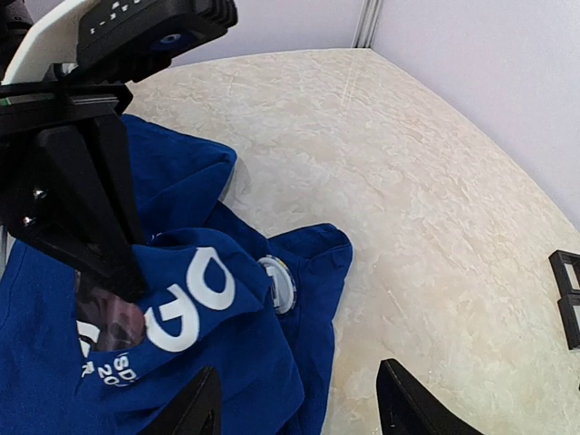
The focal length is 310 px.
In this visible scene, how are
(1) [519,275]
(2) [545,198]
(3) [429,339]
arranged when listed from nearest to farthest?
1. (3) [429,339]
2. (1) [519,275]
3. (2) [545,198]

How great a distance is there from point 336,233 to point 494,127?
46.3 centimetres

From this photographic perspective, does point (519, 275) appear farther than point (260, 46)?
No

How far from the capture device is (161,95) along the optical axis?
42.8cm

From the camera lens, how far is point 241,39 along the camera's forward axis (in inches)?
22.31

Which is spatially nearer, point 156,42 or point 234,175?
point 156,42

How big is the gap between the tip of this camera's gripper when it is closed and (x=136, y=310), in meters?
0.074

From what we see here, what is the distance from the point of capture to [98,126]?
11.4cm

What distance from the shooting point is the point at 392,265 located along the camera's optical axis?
293 millimetres

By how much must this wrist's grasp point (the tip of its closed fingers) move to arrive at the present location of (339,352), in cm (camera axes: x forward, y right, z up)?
(14.0, 3.7, -5.6)

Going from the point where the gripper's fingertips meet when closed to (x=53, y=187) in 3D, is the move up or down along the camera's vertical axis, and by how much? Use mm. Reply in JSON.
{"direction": "up", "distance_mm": 64}

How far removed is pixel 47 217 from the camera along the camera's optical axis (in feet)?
0.341

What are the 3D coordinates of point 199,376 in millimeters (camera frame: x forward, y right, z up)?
(84, -29, -49)

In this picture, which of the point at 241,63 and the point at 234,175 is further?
the point at 241,63

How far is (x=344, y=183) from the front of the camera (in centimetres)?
35.5

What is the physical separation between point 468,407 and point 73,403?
0.326 metres

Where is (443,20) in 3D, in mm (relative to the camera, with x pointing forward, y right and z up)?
(503, 317, 415)

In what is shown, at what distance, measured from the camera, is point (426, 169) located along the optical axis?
0.399m

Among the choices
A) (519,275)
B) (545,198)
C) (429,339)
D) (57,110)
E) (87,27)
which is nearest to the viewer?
(87,27)

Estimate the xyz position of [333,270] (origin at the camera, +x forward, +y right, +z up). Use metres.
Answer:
(0.255, 0.034, -0.044)

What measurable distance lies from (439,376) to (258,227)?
220mm

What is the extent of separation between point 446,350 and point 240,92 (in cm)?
44.1

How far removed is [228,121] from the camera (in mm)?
400

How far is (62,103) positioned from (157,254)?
7.8cm

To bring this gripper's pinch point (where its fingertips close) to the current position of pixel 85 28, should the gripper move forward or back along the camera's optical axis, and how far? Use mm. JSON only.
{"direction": "back", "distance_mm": 23}

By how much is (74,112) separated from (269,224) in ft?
0.715

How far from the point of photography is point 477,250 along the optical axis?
1.053 ft
